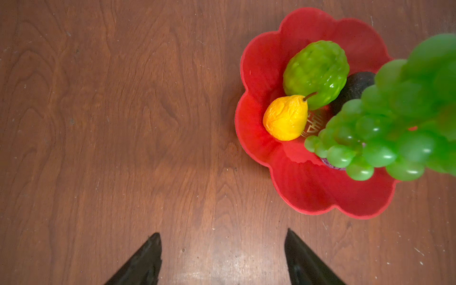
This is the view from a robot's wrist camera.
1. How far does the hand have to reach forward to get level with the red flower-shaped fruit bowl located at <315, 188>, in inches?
3.8 inches.
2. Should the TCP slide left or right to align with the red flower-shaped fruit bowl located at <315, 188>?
Right.
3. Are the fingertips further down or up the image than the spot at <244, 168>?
Down.
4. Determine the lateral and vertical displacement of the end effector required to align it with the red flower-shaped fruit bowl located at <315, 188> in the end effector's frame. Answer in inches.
Right: 4.7 inches; down: 1.9 inches.
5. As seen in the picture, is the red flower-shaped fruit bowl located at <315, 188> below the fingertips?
No.
